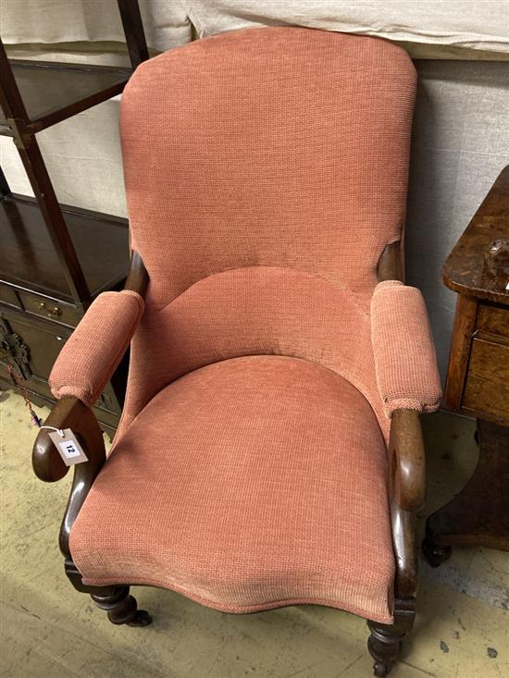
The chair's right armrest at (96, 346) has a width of 0.09 meters.
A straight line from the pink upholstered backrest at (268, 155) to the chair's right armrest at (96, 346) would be 0.45 meters long.
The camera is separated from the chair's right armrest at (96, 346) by 1.38 meters.
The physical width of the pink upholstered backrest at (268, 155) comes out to 0.52 meters.
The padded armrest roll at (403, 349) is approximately 0.09 meters in width.
